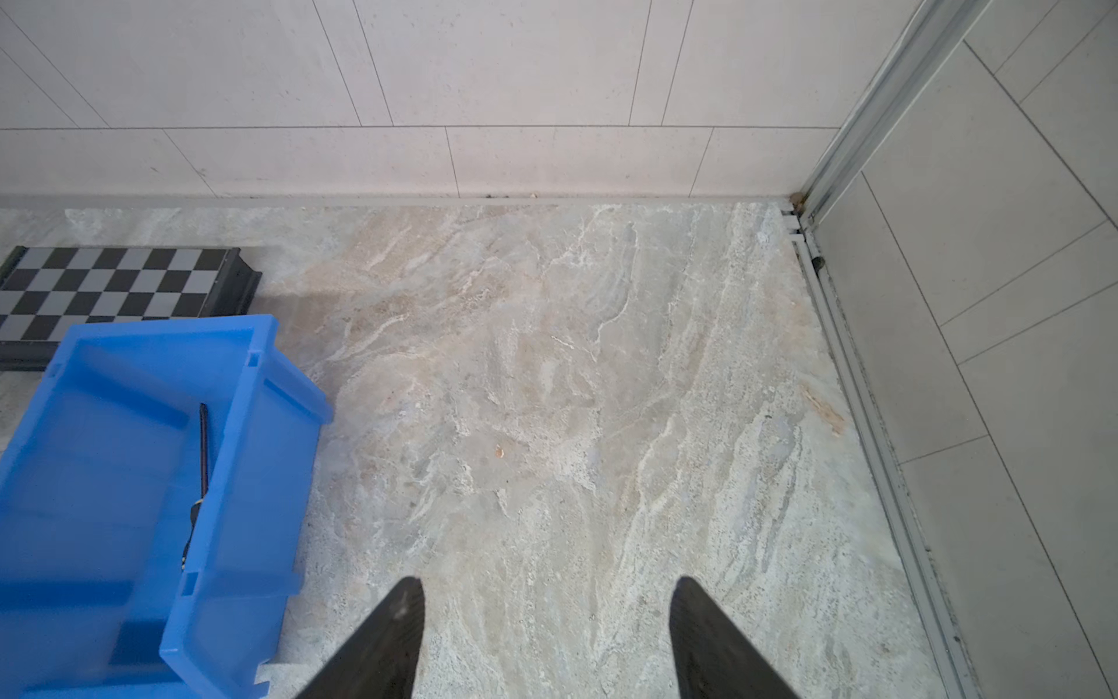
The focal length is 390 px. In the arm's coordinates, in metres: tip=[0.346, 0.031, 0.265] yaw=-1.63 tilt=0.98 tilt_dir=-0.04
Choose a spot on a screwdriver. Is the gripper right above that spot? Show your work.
Screwdriver: pixel (205, 449)
Where the gripper would land: (555, 595)
Gap right in the picture ≈ -0.320 m
Gap up in the picture ≈ 0.104 m
Picture right, in the arm's axes = (cos(yaw), sin(yaw)) = (cos(-1.63), sin(-1.63)) = (-0.059, -0.998)
Picture up, in the arm's axes = (-sin(yaw), cos(yaw)) = (0.998, -0.059)
Move = gap right × picture right + gap up × picture up = -0.320 × (-0.059, -0.998) + 0.104 × (0.998, -0.059) = (0.123, 0.313) m
Target = tip + move = (0.346, 0.031) + (0.123, 0.313) = (0.469, 0.344) m
Distance to move = √(0.123² + 0.313²) = 0.336 m
Lined up (within 0.02 m)? 0.336 ≥ 0.02, so no
